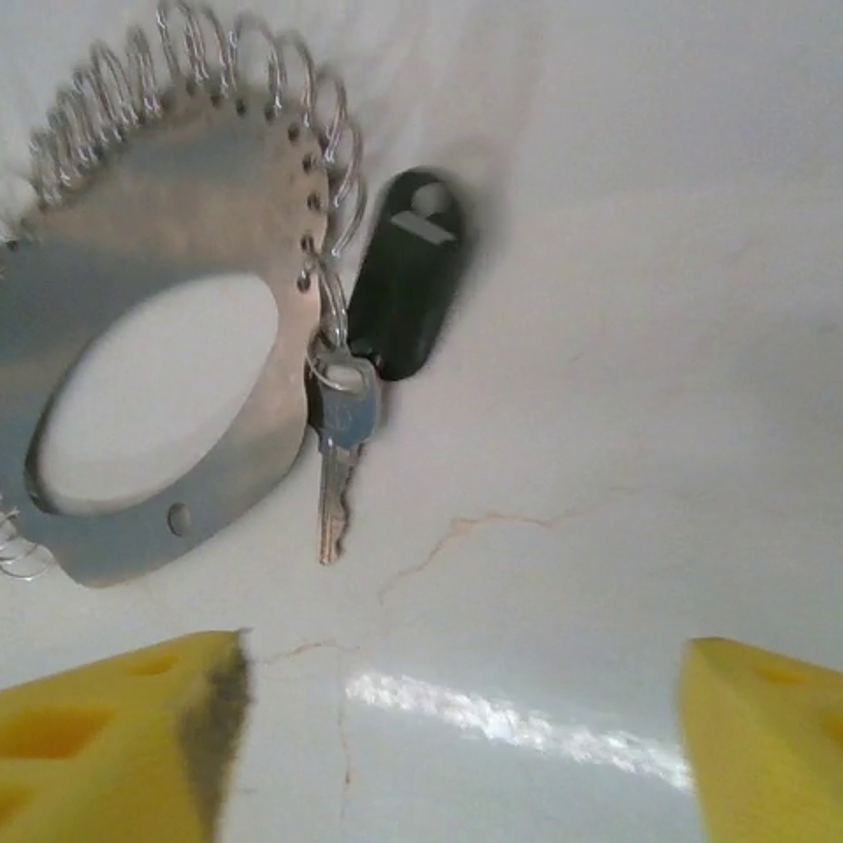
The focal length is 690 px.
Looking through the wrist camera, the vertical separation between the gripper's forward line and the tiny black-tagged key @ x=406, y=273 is 1.3in up.
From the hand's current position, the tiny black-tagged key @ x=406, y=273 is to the left.
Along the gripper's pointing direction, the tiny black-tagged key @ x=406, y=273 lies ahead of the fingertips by 3.0in.
